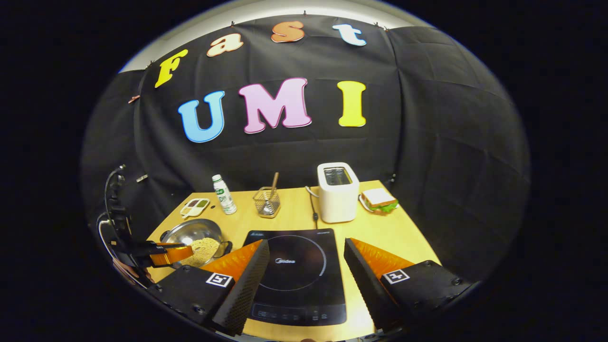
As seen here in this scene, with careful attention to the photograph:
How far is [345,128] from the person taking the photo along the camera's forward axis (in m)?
0.804

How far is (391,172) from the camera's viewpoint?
96.1 centimetres

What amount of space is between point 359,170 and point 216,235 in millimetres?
878

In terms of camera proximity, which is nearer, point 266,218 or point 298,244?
point 298,244

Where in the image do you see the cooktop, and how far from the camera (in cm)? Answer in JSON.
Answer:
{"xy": [297, 270], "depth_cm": 30.1}

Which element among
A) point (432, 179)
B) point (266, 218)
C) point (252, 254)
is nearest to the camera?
point (252, 254)

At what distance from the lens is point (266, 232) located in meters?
0.443

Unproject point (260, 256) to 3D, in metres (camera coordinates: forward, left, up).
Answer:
(0.109, 0.038, -0.079)

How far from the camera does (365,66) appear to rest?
0.634 m

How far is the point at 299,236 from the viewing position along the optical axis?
0.420 meters

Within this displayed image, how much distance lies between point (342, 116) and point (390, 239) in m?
0.716

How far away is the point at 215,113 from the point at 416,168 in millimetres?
1265

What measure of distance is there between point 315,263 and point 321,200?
241mm

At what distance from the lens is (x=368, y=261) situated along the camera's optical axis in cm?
8.9

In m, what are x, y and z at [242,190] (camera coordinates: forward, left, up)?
(0.907, 0.396, -0.109)

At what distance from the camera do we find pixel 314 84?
675 mm

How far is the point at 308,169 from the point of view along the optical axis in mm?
902

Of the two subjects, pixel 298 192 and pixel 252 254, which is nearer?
pixel 252 254

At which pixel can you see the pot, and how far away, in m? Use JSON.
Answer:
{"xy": [196, 240], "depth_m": 0.414}
